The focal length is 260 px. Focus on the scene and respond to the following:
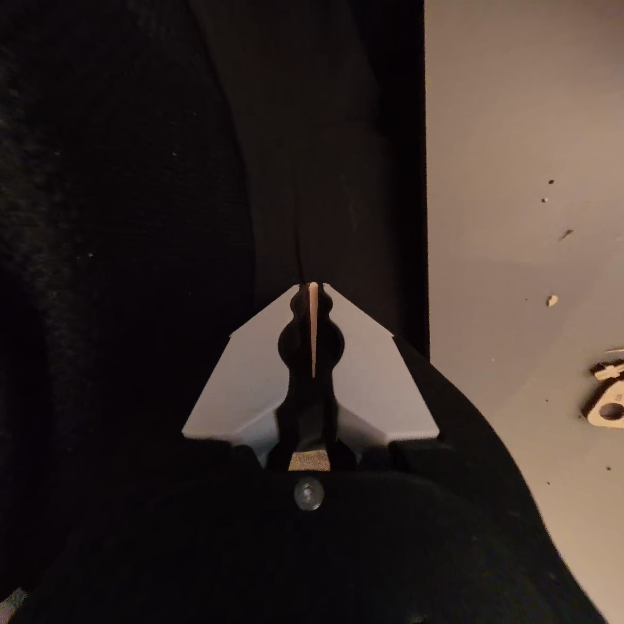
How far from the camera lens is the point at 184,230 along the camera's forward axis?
0.335 feet

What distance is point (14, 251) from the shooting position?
2.63 inches

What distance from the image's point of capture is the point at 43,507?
8.3cm

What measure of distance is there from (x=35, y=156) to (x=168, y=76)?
0.181 feet

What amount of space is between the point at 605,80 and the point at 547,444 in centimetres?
14.0

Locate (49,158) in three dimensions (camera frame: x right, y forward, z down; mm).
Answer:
(-69, 68, -40)

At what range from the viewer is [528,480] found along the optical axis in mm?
125

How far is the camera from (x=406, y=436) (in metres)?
0.063

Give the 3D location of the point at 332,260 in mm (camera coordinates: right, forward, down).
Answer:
(10, 130, -26)

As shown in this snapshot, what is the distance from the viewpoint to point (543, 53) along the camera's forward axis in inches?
3.48

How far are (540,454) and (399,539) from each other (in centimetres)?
12.2

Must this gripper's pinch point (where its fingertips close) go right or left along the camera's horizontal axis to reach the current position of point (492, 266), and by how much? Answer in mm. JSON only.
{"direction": "right", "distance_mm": 74}

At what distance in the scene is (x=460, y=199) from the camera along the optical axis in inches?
4.20

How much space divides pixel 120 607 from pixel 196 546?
0.035ft

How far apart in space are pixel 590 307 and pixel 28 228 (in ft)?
0.608

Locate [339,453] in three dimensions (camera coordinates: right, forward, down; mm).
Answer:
(16, 155, 84)

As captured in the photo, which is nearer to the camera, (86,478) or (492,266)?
(86,478)

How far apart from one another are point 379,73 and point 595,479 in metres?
0.196

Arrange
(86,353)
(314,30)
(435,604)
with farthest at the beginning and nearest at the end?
(314,30), (86,353), (435,604)

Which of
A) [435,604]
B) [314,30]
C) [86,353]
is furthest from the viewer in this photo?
[314,30]

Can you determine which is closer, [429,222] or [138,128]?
[138,128]

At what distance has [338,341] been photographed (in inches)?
3.81

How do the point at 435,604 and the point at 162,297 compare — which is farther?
the point at 162,297

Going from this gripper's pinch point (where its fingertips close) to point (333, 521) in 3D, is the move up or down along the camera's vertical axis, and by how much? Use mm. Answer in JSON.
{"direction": "down", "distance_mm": 51}

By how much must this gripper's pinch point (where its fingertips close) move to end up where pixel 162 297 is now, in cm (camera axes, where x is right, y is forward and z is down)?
(-5.8, -5.2, 0.9)

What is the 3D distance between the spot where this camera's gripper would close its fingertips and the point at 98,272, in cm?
9.8

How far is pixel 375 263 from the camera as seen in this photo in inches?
4.90
